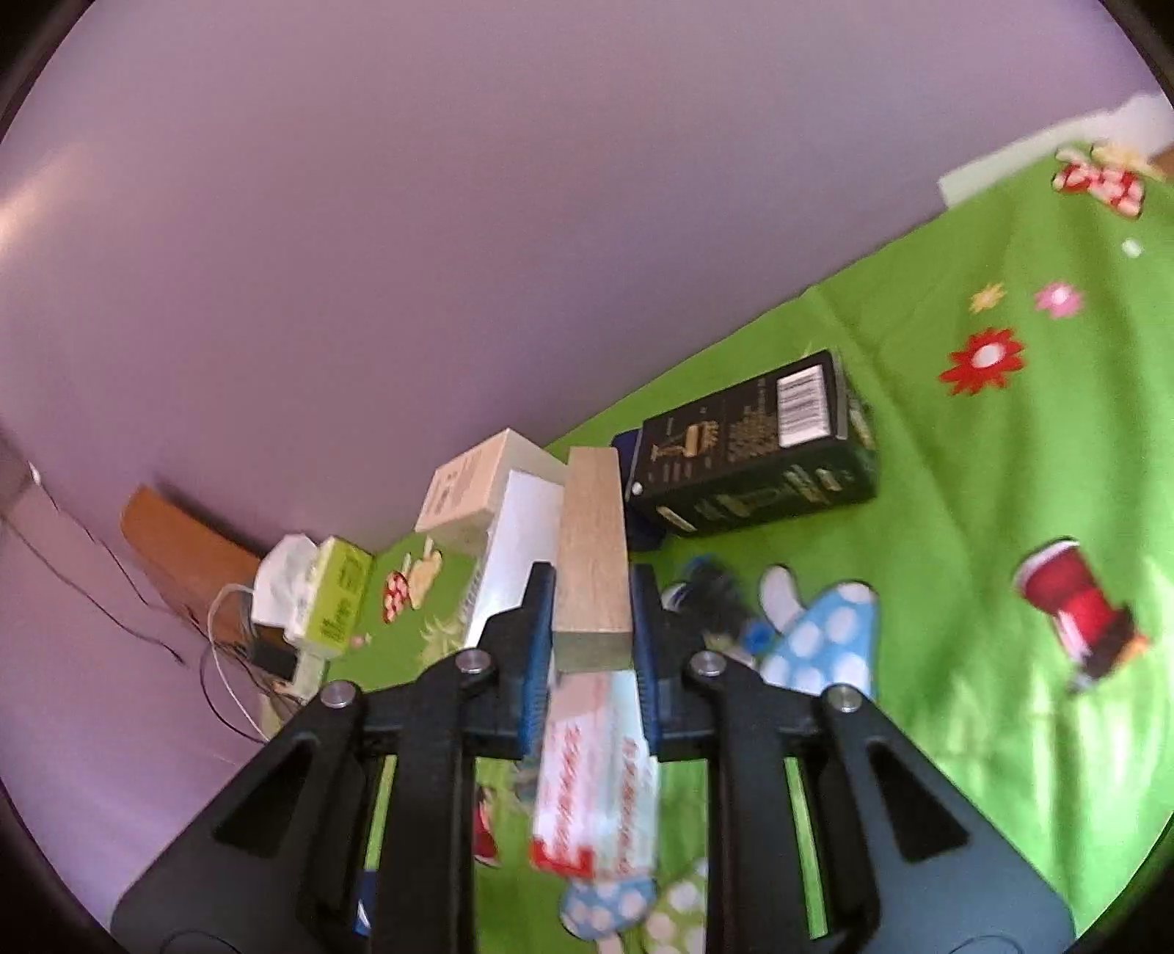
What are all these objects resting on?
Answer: They are resting on a bright green cloth printed with colourful cartoon-like designs.
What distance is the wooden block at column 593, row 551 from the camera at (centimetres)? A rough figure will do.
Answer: 13 cm
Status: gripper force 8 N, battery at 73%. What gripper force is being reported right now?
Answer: 8 N
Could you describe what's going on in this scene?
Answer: A dark two-fingered gripper is holding a light wooden block above a table or surface covered in a printed cloth. Several boxes are scattered around, including a black one, a white one and a yellow-green one, with some cables off to the left. A plain purplish wall fills the background.
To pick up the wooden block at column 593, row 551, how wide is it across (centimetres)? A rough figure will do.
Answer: 2 cm
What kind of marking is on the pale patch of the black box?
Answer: It has a barcode made of dark vertical lines on a white background.
